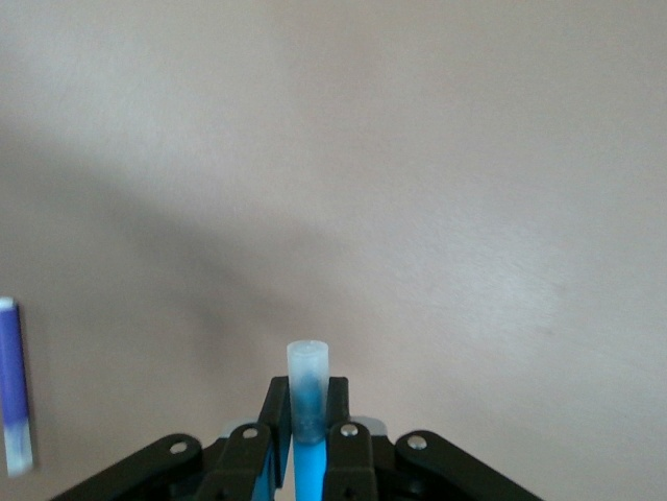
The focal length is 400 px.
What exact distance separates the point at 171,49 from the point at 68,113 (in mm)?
96

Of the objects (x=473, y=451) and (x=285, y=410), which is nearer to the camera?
(x=285, y=410)

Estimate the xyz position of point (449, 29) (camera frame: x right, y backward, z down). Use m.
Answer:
(0.086, -0.302, -0.168)

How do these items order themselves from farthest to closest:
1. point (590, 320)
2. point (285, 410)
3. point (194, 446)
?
1. point (590, 320)
2. point (285, 410)
3. point (194, 446)

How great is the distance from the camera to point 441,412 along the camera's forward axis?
0.306m

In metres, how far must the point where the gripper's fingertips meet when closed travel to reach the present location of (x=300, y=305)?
0.147

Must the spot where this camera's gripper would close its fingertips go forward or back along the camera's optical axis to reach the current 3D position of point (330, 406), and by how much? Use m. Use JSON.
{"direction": "back", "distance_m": 0.029}

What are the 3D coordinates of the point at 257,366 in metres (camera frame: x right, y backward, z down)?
(-0.060, -0.311, 0.088)

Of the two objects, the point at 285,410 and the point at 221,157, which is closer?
the point at 285,410

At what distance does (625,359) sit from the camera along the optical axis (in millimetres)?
301

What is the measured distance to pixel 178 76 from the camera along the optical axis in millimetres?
310

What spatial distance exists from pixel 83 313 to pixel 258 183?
0.172 meters

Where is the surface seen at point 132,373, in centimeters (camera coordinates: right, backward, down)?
(-15.9, -31.4, 9.5)

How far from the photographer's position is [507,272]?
0.996 feet

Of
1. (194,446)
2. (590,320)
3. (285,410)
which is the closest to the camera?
(194,446)

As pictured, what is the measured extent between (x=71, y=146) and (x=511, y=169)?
13.40 inches

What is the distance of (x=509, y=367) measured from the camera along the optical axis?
0.998ft

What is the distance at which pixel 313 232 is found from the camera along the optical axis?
30.8cm

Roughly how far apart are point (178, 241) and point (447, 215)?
0.679 feet

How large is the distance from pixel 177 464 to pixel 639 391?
0.338m

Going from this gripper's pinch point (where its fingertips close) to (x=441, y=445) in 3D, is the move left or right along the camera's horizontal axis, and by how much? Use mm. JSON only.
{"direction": "right", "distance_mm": 39}

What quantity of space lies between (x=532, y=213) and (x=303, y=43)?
0.709 ft

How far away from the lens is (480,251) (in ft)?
0.997

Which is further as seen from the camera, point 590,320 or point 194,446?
point 590,320

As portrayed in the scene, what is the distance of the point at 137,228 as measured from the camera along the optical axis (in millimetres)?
313

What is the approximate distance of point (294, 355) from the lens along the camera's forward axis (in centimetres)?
14.7

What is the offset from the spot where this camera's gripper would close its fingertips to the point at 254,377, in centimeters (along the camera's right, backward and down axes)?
(-5.2, -14.7, 3.7)
